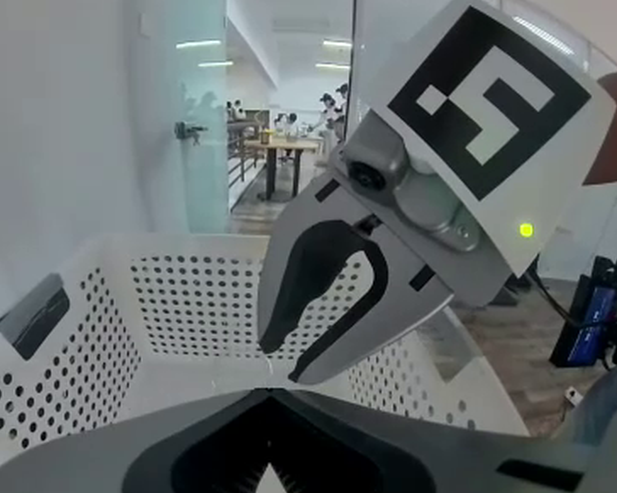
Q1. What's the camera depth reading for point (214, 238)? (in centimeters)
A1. ~26.4 cm

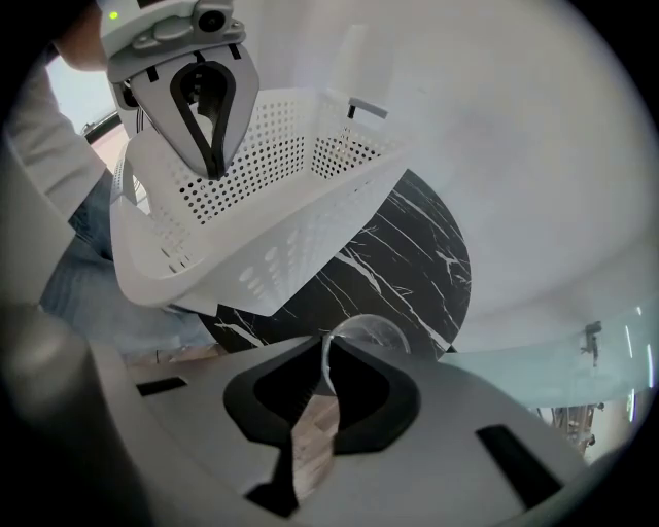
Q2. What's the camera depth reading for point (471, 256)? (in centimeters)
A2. ~53.4 cm

